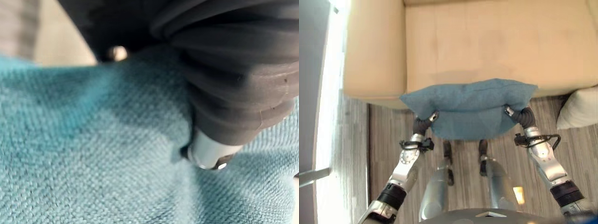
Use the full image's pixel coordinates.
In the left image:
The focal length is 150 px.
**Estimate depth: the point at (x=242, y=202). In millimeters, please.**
88 millimeters.

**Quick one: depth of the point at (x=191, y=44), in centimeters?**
6.3 centimeters.

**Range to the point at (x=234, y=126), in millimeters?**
61 millimeters.

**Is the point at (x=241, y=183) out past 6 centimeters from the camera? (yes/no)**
Yes.

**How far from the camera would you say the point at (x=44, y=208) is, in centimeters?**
7.3 centimeters.

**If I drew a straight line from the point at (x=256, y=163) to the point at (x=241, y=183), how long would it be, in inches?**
0.7 inches.

